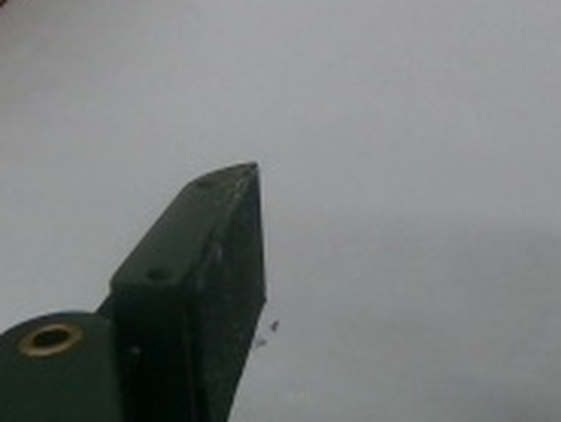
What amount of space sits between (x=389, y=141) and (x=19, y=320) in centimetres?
10.3

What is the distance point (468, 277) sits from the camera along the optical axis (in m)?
0.148

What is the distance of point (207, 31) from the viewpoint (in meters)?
0.232

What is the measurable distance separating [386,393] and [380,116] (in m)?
0.085

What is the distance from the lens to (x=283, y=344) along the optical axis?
0.484ft

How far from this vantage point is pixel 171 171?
18.9cm

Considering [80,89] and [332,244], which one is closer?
[332,244]

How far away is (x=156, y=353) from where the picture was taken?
0.239ft

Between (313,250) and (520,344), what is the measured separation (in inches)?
2.12

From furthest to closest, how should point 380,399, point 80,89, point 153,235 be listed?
point 80,89, point 380,399, point 153,235

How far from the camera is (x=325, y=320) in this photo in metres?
0.149

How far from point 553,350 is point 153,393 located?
9.1 cm

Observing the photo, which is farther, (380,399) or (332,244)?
(332,244)

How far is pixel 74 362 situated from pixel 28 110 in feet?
0.547

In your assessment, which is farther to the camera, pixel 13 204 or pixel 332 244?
pixel 13 204

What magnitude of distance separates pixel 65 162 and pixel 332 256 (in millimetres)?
86

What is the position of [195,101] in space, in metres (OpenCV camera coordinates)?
(-0.025, -0.034, 0.208)

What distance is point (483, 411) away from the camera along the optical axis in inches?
5.02

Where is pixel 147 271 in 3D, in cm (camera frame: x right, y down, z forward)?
(-1.4, 0.6, 7.4)

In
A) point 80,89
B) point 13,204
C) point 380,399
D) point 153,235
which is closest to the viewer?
point 153,235

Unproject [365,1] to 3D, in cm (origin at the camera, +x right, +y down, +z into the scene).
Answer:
(3.0, -7.5, 23.0)

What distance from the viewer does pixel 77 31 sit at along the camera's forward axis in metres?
0.242

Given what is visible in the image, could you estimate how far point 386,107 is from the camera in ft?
0.629
